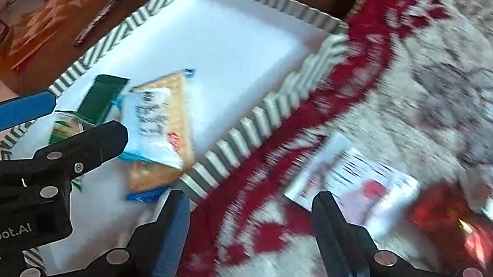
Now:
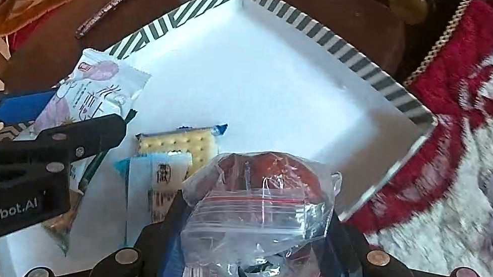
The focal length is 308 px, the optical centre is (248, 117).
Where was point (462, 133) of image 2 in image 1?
[391, 44]
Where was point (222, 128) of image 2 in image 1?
[192, 71]
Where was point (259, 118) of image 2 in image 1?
[219, 61]
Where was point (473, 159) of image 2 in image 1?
[406, 61]
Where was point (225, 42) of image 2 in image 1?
[191, 19]
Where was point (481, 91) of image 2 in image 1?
[407, 12]
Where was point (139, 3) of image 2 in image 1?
[122, 9]
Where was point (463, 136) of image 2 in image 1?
[392, 46]
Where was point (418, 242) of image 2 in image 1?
[360, 126]
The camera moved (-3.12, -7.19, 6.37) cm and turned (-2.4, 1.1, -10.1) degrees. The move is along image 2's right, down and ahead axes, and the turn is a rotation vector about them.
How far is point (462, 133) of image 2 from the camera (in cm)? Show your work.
Match in image 1: (391, 44)
Lens distortion: too large to triangulate
Estimated depth ≈ 21.3 cm
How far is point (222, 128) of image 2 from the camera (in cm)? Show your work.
Match in image 1: (192, 71)
Lens distortion: small
Corrected for the turn = (192, 71) rotated by (2.4, -1.1, 10.1) degrees = (196, 48)
Parallax in y = 48 - 128 = -80 px
Pixels from centre = 48 - 117 = -69 px
Depth = (focal length × move down - pixels from centre × move ahead) / parallax = (308 × (-7.19) - (-69) × 6.37) / (-80) = (-2214.52 - (-439.53)) / (-80) = -1774.99 / (-80) = 22.2 cm
